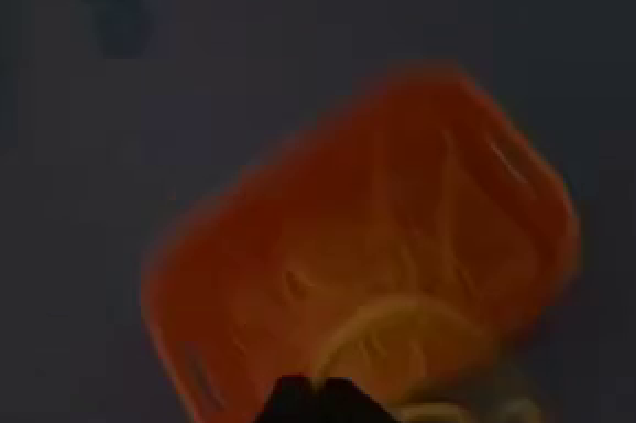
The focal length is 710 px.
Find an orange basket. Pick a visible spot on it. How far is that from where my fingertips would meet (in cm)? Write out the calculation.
Where the fingertips would meet: at (323, 406), depth ≈ 10.9 cm
Orange basket: at (381, 256), depth ≈ 30.3 cm
Ahead = object depth - fingertip depth = 30.3 - 10.9 = 19.4 cm
Right of the fingertips ≈ 4.4 cm
Down from the fingertips ≈ -3.0 cm
Straight-line distance = √(ahead² + right² + down²) = √(19.4² + 4.4² + (-3.0)²) = 20.1 cm
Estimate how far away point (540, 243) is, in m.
0.27
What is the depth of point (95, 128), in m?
0.41
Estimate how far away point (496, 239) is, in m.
0.29
